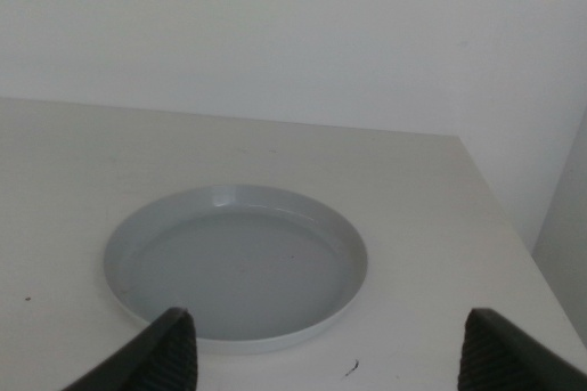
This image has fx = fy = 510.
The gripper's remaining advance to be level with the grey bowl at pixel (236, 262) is two hundred fifty-four millimetres.
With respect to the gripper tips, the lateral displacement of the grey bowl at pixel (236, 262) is sixty-one millimetres to the left.
